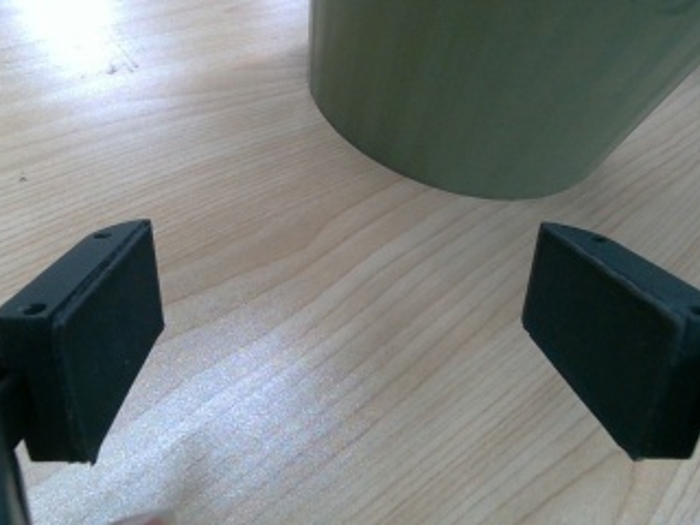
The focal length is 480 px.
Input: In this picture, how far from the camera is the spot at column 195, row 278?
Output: about 167 mm
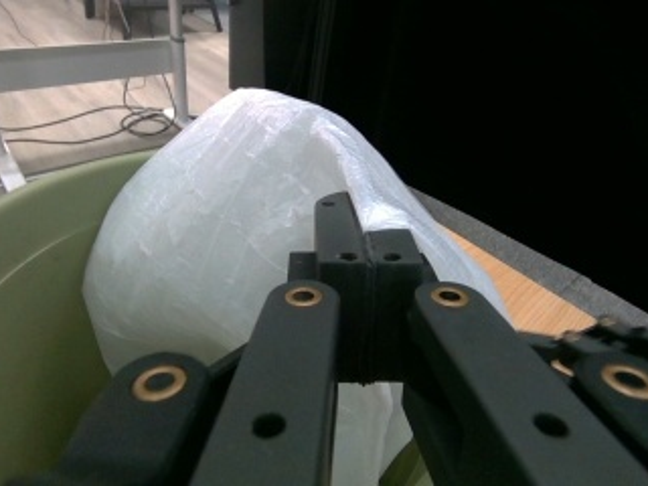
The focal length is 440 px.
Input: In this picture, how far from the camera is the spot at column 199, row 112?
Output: about 2201 mm
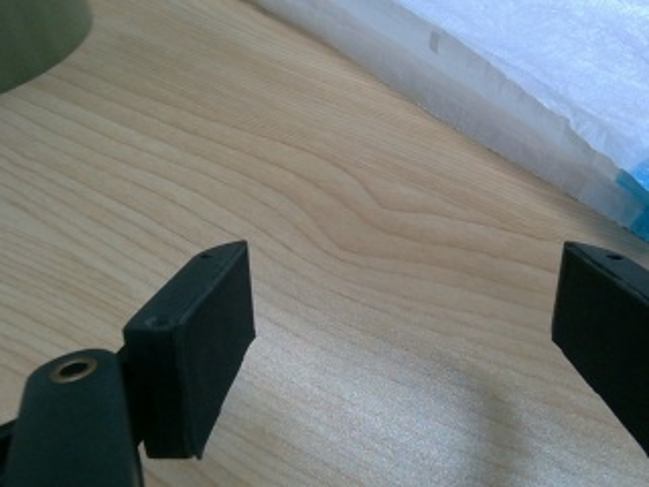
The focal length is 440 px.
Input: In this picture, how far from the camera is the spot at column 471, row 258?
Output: about 148 mm
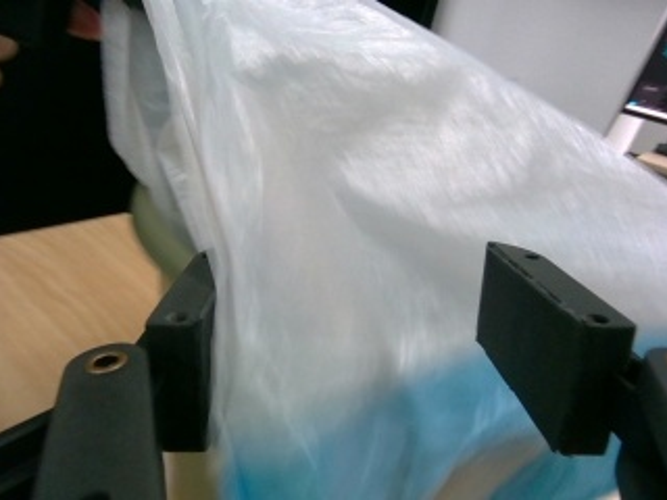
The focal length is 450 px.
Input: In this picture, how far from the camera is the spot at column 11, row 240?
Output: about 483 mm
